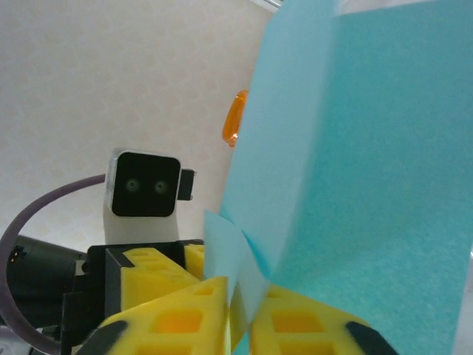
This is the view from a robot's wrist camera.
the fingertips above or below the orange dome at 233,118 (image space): below
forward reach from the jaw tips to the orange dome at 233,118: 36 centimeters
